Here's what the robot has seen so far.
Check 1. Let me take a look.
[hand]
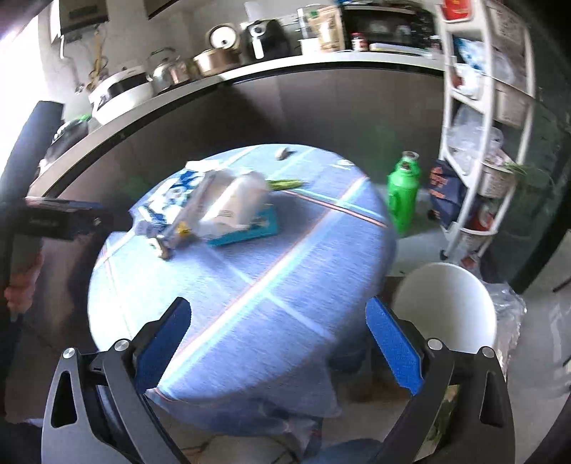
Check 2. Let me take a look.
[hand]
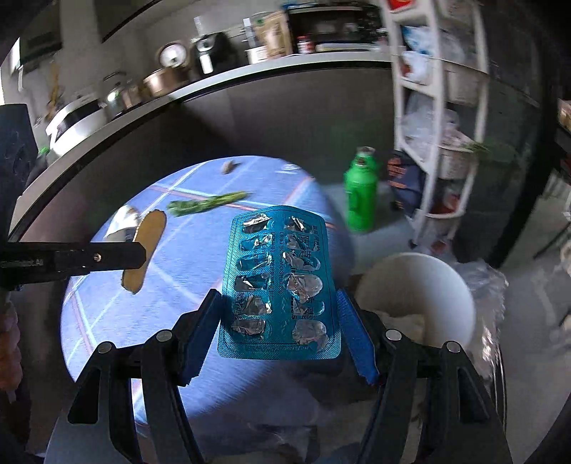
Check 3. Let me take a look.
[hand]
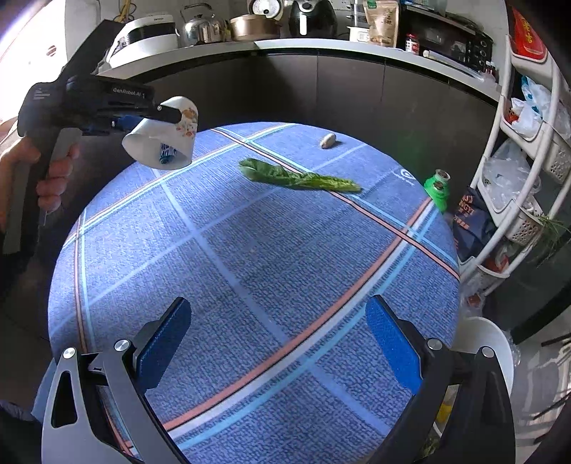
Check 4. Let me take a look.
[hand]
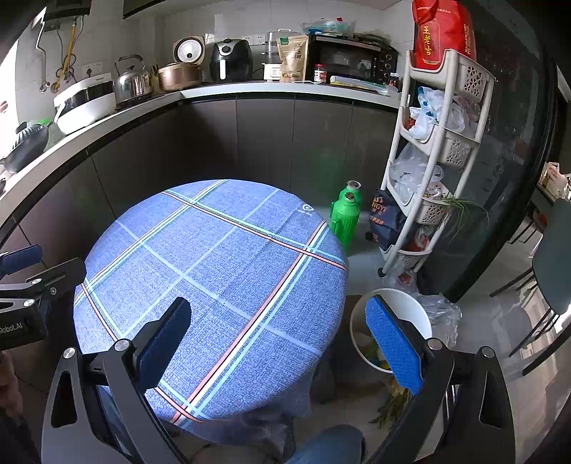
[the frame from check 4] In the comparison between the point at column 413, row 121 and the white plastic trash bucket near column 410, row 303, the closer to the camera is the white plastic trash bucket near column 410, row 303.
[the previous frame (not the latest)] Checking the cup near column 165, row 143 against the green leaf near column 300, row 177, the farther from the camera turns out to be the green leaf.
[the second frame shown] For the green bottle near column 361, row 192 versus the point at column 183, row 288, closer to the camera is the point at column 183, row 288.
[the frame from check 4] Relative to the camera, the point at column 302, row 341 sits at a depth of 27.5 centimeters.
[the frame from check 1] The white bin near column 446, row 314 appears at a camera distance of 32.7 centimeters.
